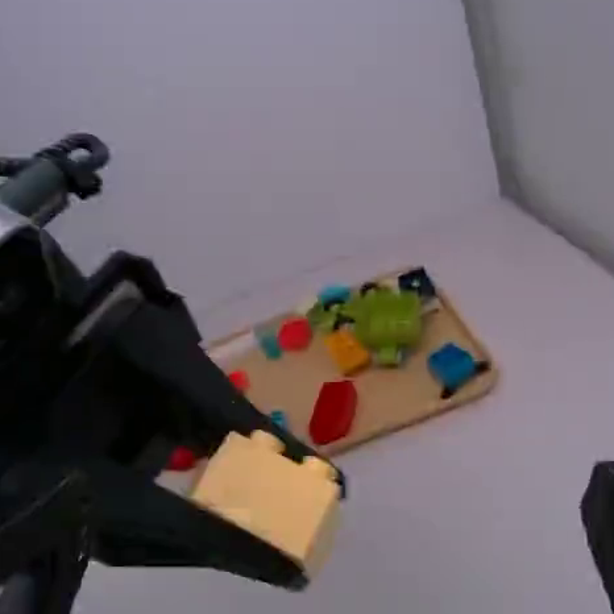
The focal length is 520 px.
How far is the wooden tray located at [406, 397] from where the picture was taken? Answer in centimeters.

49.7 centimeters

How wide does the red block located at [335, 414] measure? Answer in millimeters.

39 millimeters

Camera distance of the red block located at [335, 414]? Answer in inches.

18.8 inches

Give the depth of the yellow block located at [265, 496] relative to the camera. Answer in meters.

0.129 meters

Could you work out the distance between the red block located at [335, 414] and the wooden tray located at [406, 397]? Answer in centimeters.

7.2 centimeters

